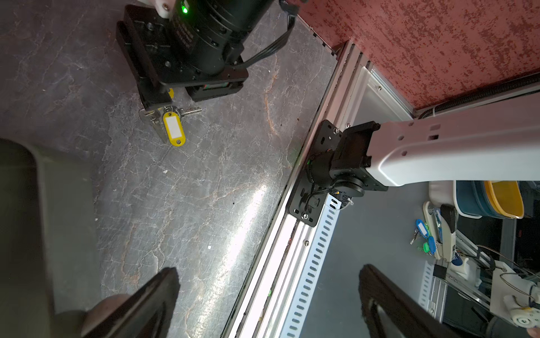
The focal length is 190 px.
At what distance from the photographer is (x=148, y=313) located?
2.82 inches

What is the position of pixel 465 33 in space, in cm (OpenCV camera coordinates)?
(37.5, -23.7, 35.8)

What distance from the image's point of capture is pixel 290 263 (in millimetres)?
347

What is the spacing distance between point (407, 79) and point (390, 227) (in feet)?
1.16

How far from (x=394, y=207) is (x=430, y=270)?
8.52 inches

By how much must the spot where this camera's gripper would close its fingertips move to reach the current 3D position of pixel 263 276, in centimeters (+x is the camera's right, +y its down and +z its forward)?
(-0.8, 12.4, 23.1)

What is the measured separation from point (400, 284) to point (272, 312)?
13.77 inches

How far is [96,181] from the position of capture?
24.3cm

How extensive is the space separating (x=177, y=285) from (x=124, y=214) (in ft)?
0.70

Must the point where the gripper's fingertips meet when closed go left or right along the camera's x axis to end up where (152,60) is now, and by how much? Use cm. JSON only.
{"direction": "left", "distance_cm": 9.5}

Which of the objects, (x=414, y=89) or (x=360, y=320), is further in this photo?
(x=414, y=89)

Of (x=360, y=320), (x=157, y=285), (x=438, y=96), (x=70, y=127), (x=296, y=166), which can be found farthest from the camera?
(x=438, y=96)

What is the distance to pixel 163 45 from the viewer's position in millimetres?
164

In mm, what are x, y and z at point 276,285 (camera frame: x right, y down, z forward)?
(16, 194, 334)

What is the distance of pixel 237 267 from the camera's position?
31.0cm

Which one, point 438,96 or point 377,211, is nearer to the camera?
point 377,211

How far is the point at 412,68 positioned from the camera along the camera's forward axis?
452 millimetres

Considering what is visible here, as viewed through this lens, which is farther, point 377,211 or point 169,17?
point 377,211

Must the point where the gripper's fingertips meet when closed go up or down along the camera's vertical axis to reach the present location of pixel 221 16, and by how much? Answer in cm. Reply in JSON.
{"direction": "up", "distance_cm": 14.8}

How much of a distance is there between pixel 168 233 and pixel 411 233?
56.7 centimetres

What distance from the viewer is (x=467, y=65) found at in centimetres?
40.0

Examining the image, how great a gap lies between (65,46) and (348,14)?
0.49 m

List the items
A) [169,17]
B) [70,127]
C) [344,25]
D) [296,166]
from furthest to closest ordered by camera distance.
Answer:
1. [344,25]
2. [296,166]
3. [70,127]
4. [169,17]

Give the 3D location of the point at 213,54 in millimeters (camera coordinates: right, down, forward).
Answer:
(-45, -87, 156)

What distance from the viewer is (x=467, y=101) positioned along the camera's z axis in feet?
1.45

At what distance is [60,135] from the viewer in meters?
0.23

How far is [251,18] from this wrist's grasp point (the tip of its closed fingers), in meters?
0.15
